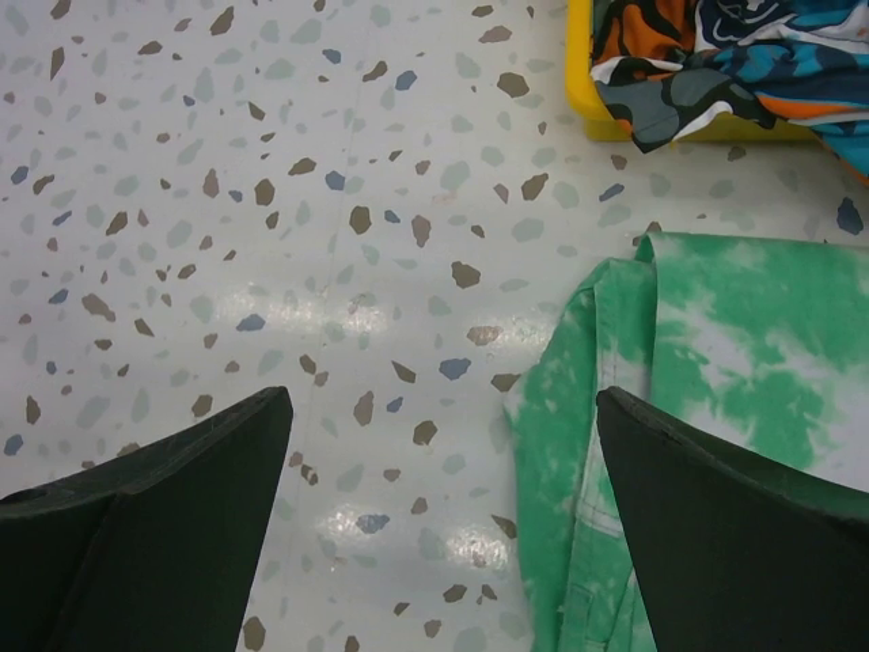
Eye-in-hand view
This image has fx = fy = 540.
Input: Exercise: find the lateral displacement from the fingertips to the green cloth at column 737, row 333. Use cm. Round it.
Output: 14 cm right
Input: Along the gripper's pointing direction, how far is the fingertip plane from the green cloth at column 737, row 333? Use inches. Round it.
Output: 3 in
